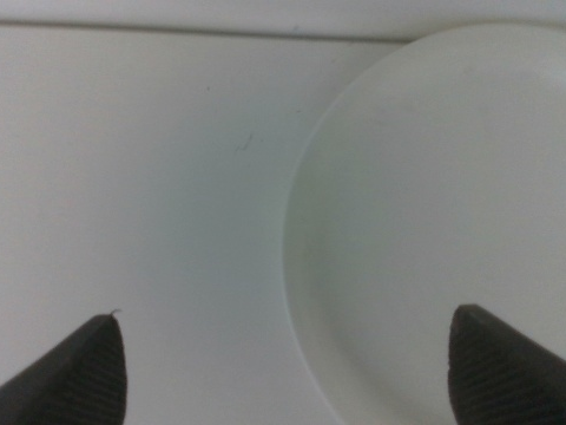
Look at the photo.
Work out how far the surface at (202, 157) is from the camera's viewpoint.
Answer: 24.1 centimeters
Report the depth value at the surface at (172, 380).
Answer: 22.9 centimeters
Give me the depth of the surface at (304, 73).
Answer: 24.9 centimeters
